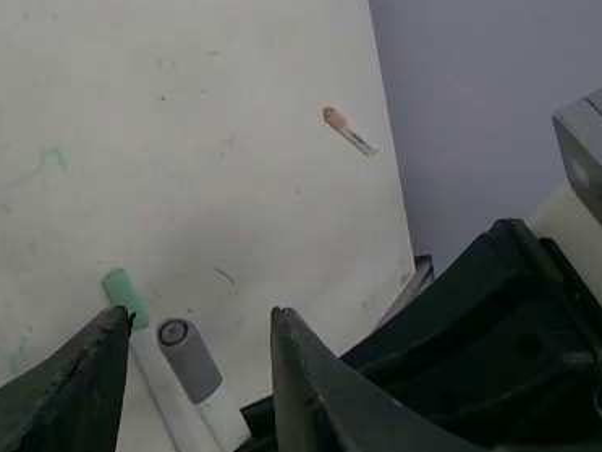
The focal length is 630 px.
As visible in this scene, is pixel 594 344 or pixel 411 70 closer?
pixel 594 344

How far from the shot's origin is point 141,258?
0.321m

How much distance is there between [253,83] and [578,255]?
0.294 m

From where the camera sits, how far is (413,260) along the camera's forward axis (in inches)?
31.98

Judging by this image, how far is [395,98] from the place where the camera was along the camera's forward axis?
81.4 cm

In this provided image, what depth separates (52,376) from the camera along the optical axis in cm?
9.7

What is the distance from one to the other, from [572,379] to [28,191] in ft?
0.697

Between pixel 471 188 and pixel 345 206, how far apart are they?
0.267 metres

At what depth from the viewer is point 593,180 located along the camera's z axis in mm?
191

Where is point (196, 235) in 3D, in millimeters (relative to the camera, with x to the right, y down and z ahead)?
(-62, 6, 369)

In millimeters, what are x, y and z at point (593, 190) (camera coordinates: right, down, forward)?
(86, -11, 196)

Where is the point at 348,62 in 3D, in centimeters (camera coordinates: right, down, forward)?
(4.9, -17.1, 66.2)

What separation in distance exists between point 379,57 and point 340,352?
16.36 inches

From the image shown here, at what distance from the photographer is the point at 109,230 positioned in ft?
0.985

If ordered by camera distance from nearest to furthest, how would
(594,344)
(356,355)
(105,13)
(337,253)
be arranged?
(594,344) < (356,355) < (105,13) < (337,253)

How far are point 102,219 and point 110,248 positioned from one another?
1.5cm

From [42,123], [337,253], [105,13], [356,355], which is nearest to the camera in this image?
[356,355]

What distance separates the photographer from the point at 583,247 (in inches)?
8.48

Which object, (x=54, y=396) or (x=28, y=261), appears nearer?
(x=54, y=396)

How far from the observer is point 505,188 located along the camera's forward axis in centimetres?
79.6

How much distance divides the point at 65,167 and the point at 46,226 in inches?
1.19

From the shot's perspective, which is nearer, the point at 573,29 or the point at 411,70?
the point at 573,29

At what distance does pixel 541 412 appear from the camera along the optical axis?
20.4 cm
